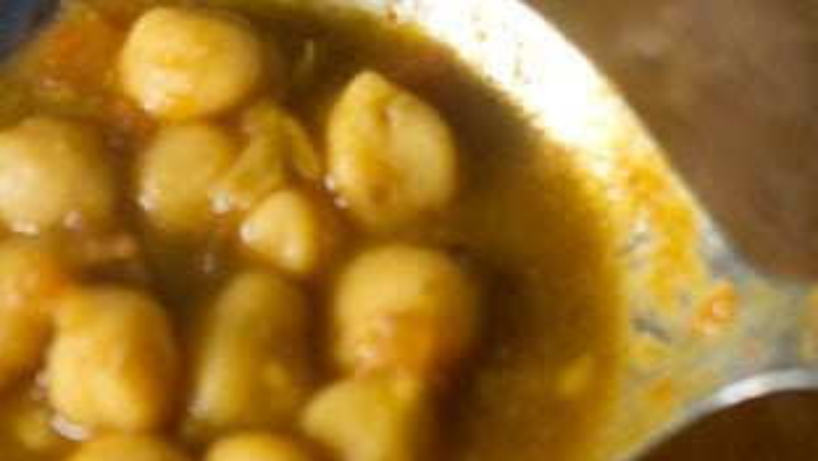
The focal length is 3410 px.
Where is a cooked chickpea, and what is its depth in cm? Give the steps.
Location: (251, 356)
Endpoints: (227, 430), (277, 275)
Span in the image = sqrt((277 - 227)^2 + (430 - 275)^2) = 163 px
Physical span: about 1.2 cm
Depth = focal length * physical span / span in the image = 3410 * 1.2 / 163 = 25.1 cm
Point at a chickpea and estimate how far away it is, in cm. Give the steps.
Location: (387, 154)
Endpoints: (359, 75), (414, 219)
Span in the image = sqrt((414 - 359)^2 + (219 - 75)^2) = 154 px
Physical span: about 1.2 cm
Depth = focal length * physical span / span in the image = 3410 * 1.2 / 154 = 26.6 cm
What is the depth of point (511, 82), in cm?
27.8
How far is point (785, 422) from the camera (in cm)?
28.5
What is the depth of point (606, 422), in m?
0.260
